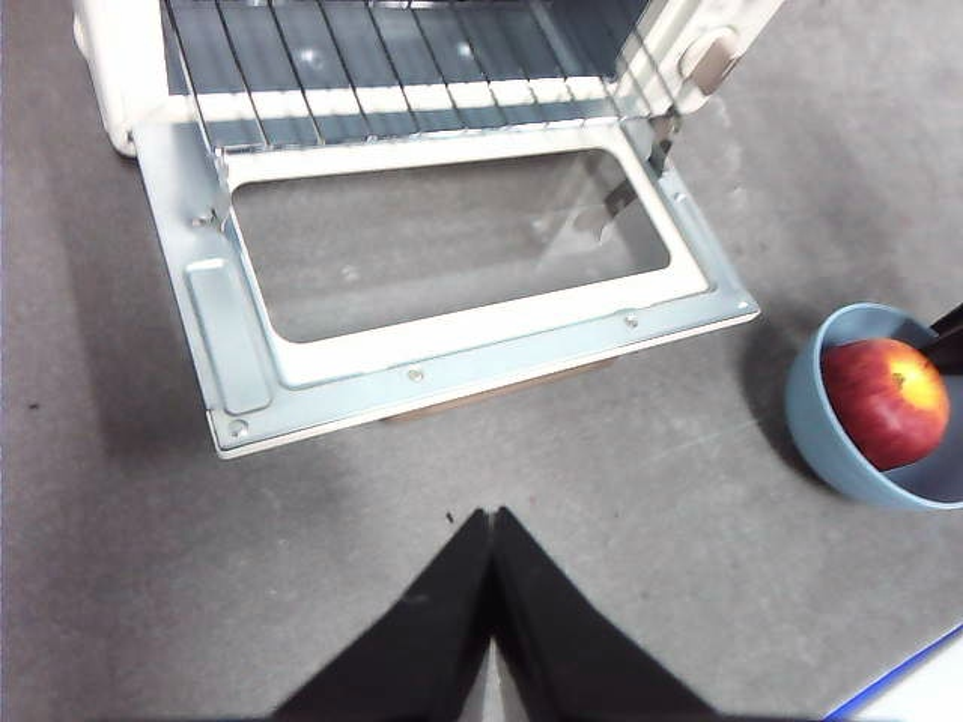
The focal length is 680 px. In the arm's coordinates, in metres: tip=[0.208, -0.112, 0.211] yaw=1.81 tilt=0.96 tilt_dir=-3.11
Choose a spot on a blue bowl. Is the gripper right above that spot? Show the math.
Blue bowl: pixel (930, 482)
Where the gripper would land: (362, 685)
Error right in the picture ~ 0.302 m
Error up in the picture ~ 0.111 m
Picture right, in the arm's axes = (cos(yaw), sin(yaw)) = (cos(1.81), sin(1.81)) = (-0.237, 0.972)
Picture up, in the arm's axes = (-sin(yaw), cos(yaw)) = (-0.972, -0.237)
Move = error right * picture right + error up * picture up = 0.302 * (-0.237, 0.972) + 0.111 * (-0.972, -0.237) = (-0.179, 0.267) m
Target = tip + move = (0.208, -0.112) + (-0.179, 0.267) = (0.029, 0.155) m
Distance to move = sqrt((-0.179)**2 + 0.267**2) = 0.321 m
Lined up (within 0.02 m)? 0.321 >= 0.02, so no
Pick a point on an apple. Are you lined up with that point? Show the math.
Apple: pixel (884, 387)
Where the gripper would land: (362, 685)
Error right in the picture ~ 0.256 m
Error up in the picture ~ 0.147 m
Picture right, in the arm's axes = (cos(yaw), sin(yaw)) = (cos(1.81), sin(1.81)) = (-0.237, 0.972)
Picture up, in the arm's axes = (-sin(yaw), cos(yaw)) = (-0.972, -0.237)
Move = error right * picture right + error up * picture up = 0.256 * (-0.237, 0.972) + 0.147 * (-0.972, -0.237) = (-0.204, 0.214) m
Target = tip + move = (0.208, -0.112) + (-0.204, 0.214) = (0.004, 0.102) m
Distance to move = sqrt((-0.204)**2 + 0.214**2) = 0.296 m
Lined up (within 0.02 m)? 0.296 >= 0.02, so no
